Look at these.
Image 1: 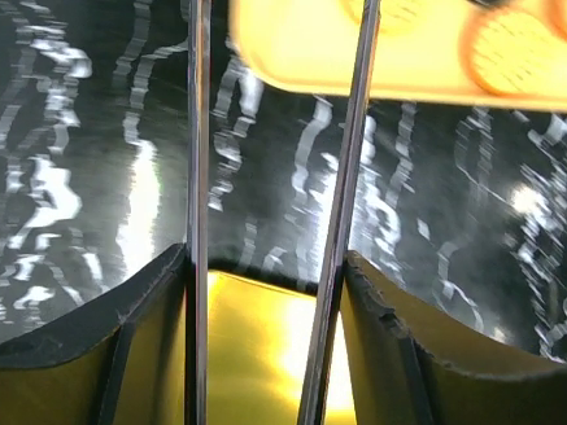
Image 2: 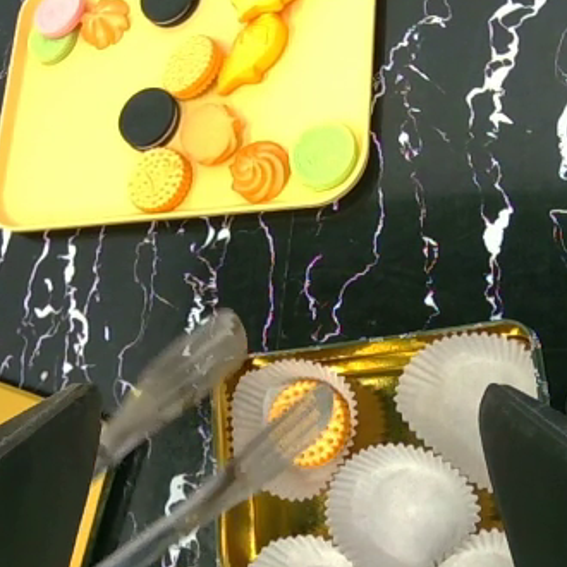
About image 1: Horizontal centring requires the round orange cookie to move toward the left.
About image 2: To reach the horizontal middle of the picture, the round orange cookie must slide right.
